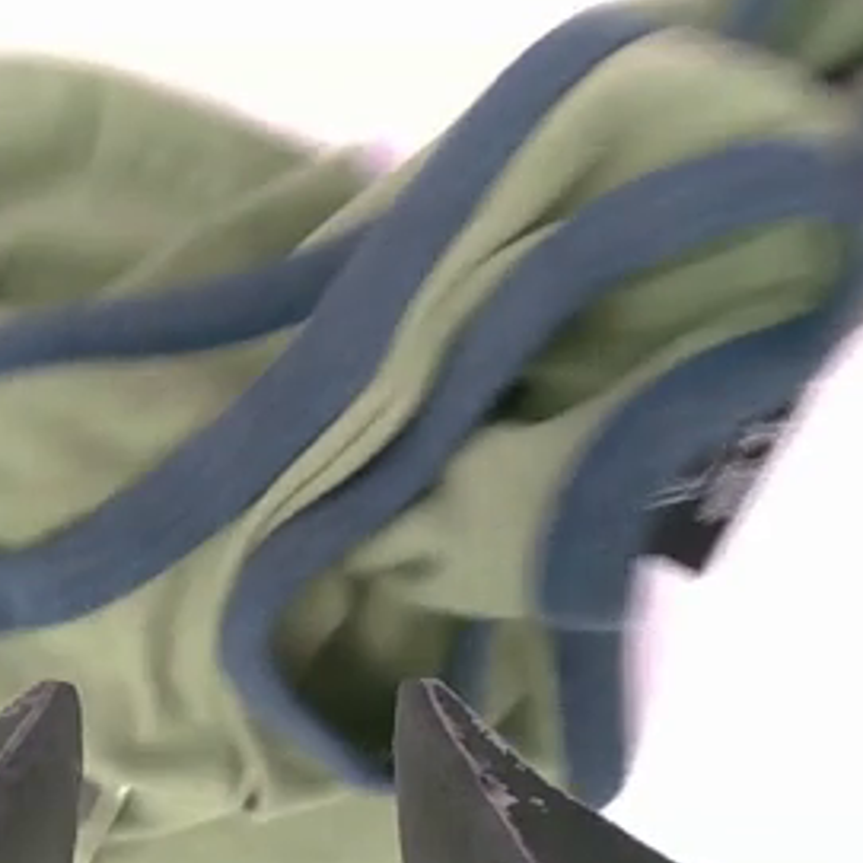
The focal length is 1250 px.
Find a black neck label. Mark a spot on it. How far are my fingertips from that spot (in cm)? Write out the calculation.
Where the fingertips would meet: pixel (236, 709), depth ~ 14.9 cm
Black neck label: pixel (695, 511), depth ~ 19.8 cm
Forward = object depth - fingertip depth = 19.8 - 14.9 = 4.9 cm
Right of the fingertips ~ 7.2 cm
Down from the fingertips ~ -2.5 cm
Total distance = sqrt(forward**2 + right**2 + down**2) = sqrt(4.9**2 + 7.2**2 + (-2.5)**2) = 9.1 cm
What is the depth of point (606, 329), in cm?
19.4
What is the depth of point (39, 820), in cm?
11.3
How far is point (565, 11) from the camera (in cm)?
24.6
